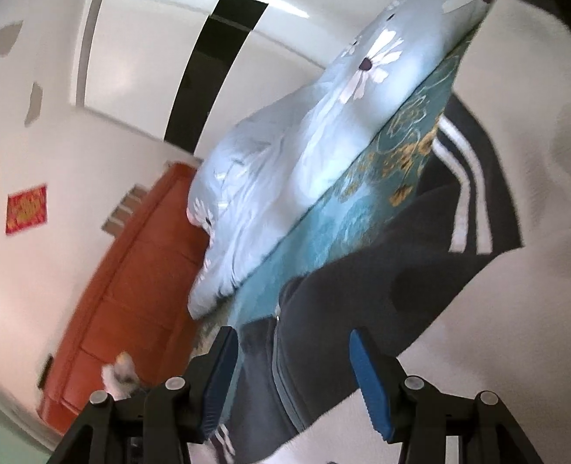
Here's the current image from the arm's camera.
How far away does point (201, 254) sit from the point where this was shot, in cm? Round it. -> 131 centimeters.
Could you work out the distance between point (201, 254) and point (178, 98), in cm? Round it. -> 110 centimeters.
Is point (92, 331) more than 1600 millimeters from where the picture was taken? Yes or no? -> No.
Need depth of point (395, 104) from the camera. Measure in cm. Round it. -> 33 centimeters.
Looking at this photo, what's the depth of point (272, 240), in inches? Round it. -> 23 inches.
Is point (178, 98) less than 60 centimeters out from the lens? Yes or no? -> No.
